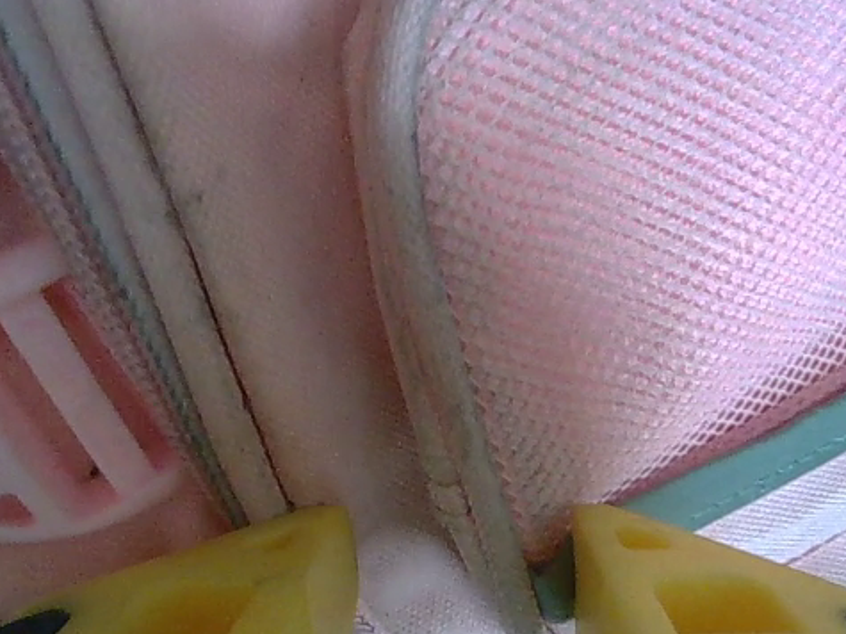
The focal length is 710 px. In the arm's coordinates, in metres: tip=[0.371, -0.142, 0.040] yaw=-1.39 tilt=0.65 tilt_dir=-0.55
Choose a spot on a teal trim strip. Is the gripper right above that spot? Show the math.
Teal trim strip: at (830, 438)
Going straight down, the gripper lands at: (445, 538)
Offset right in the image ~ 0.053 m
Offset up in the image ~ 0.012 m
Image right, in the arm's axes = (cos(yaw), sin(yaw)) = (cos(-1.39), sin(-1.39)) = (0.180, -0.984)
Image up, in the arm's axes = (-sin(yaw), cos(yaw)) = (0.984, 0.180)
Move = offset right * image right + offset up * image up = 0.053 * (0.180, -0.984) + 0.012 * (0.984, 0.180) = (0.021, -0.050) m
Target = tip + move = (0.371, -0.142) + (0.021, -0.050) = (0.392, -0.192) m
Length of the move = sqrt(0.021**2 + (-0.050)**2) = 0.054 m
Lined up (within 0.02 m)? 0.054 >= 0.02, so no
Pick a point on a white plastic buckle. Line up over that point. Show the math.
White plastic buckle: at (2, 421)
Going straight down, the gripper lands at: (445, 538)
Offset right in the image ~ -0.052 m
Offset up in the image ~ 0.018 m
Image right, in the arm's axes = (cos(yaw), sin(yaw)) = (cos(-1.39), sin(-1.39)) = (0.180, -0.984)
Image up, in the arm's axes = (-sin(yaw), cos(yaw)) = (0.984, 0.180)
Move = offset right * image right + offset up * image up = -0.052 * (0.180, -0.984) + 0.018 * (0.984, 0.180) = (0.008, 0.054) m
Target = tip + move = (0.371, -0.142) + (0.008, 0.054) = (0.379, -0.088) m
Length of the move = sqrt(0.008**2 + 0.054**2) = 0.055 m
Lined up to begin with (within 0.02 m)? 0.055 >= 0.02, so no
